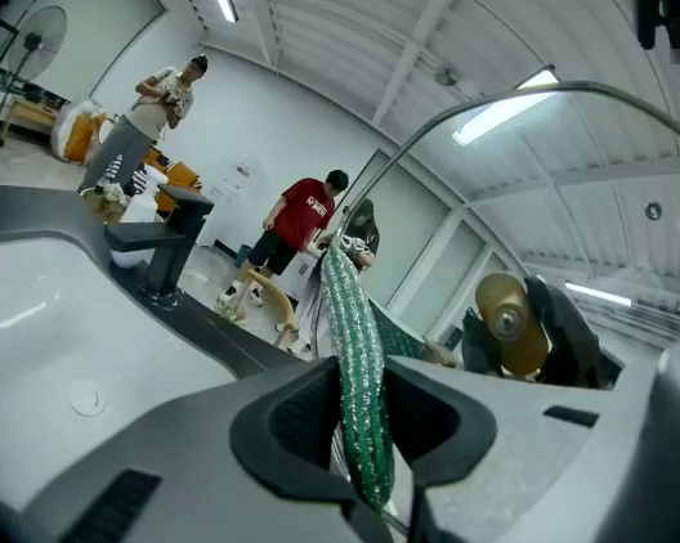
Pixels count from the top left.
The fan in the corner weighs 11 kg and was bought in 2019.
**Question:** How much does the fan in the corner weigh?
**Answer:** 11 kg

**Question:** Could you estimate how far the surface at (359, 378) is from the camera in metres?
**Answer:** 0.08 m.

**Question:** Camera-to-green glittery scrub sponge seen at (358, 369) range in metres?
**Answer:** 0.09 m.

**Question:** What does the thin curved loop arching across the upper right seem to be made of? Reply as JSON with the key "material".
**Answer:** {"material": "metal"}

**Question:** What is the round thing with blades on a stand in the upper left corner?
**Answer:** a fan

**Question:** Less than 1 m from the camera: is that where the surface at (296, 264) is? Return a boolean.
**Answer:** False

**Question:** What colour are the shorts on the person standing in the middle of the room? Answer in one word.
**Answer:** black

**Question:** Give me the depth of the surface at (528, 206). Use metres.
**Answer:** 1.87 m.

